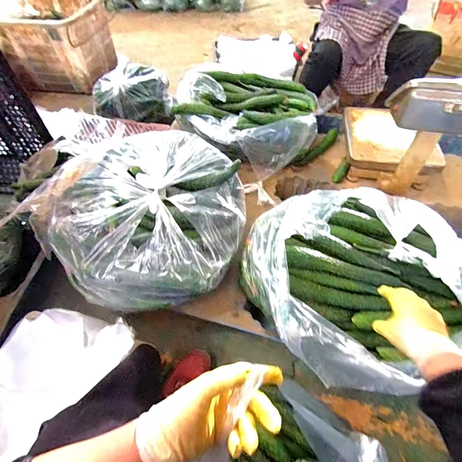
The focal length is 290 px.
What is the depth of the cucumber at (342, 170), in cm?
100.1
